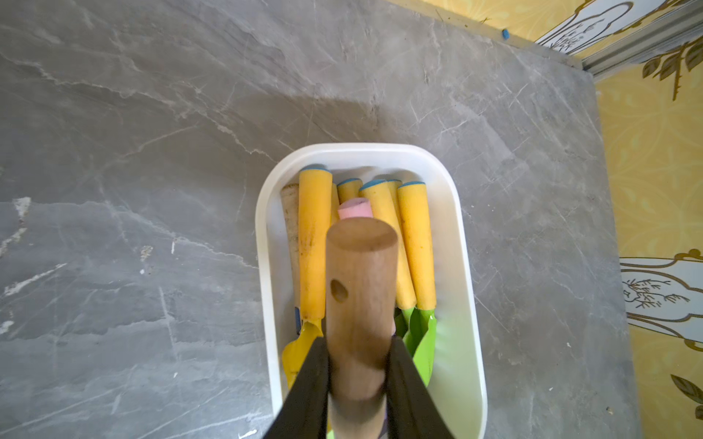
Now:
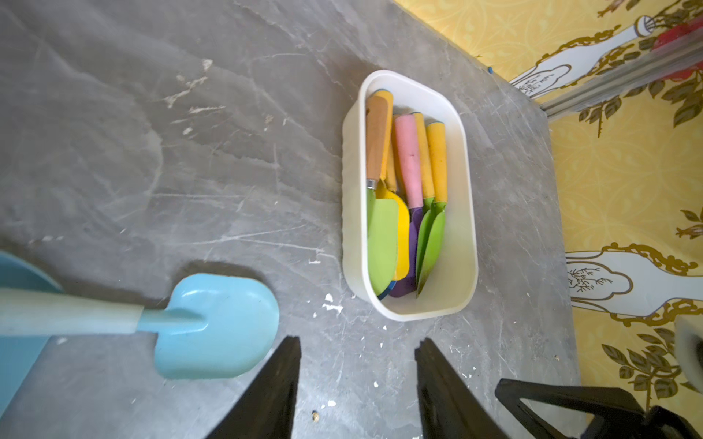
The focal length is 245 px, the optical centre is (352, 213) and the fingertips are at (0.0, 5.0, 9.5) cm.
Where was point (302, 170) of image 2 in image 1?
[213, 309]
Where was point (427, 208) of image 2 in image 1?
[406, 328]
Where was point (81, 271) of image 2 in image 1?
out of view
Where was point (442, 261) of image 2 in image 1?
[436, 380]
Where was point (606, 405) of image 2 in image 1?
out of view
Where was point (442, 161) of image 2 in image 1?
[423, 248]
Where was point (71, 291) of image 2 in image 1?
out of view
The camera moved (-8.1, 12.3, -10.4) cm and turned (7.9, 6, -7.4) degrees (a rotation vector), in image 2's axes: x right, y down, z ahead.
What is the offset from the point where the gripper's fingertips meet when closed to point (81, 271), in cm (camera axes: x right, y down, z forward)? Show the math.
Same point in image 1: out of view, so can't triangulate
Estimated depth ≈ 17.3 cm
Right of the camera ≈ -19.2 cm
Down from the camera ≈ 3.9 cm
Offset = (right, down, depth) − fingertips = (-19.2, 3.9, 17.3) − (0.0, 5.0, 9.5) = (-19.2, -1.1, 7.8) cm
Between the fingers? no
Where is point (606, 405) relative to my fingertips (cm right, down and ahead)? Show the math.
Same point in image 1: out of view, so can't triangulate
Estimated depth ≈ 15.6 cm
Right of the camera ≈ 16.2 cm
Down from the camera ≈ 11.5 cm
Offset = (right, down, depth) − fingertips = (16.2, 11.5, 15.6) − (0.0, 5.0, 9.5) = (16.2, 6.5, 6.1) cm
Between the fingers? no
